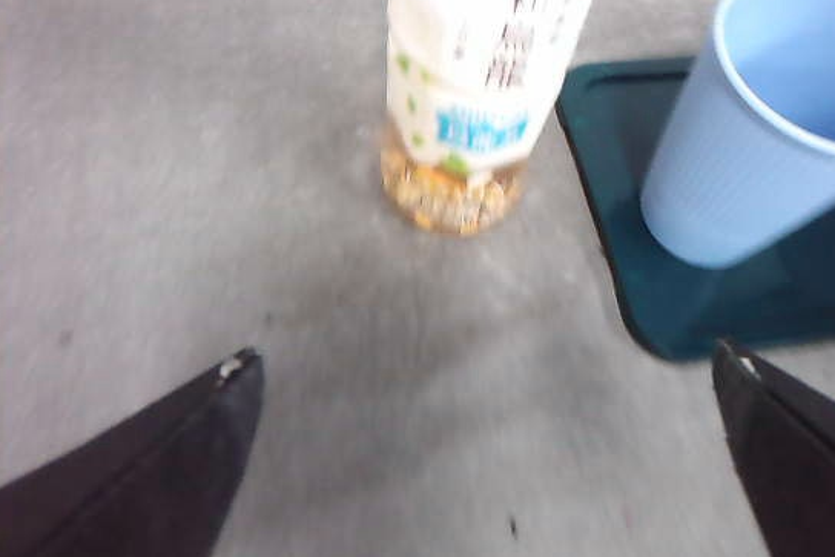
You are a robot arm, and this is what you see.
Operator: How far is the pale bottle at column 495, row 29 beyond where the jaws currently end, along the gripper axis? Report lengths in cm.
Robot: around 10.4 centimeters
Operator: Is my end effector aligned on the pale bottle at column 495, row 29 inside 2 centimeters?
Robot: no
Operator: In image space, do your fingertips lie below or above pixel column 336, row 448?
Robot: above
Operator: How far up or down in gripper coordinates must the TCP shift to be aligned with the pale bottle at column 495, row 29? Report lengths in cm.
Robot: 4.5 centimeters up
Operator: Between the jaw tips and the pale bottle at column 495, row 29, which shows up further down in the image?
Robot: the jaw tips
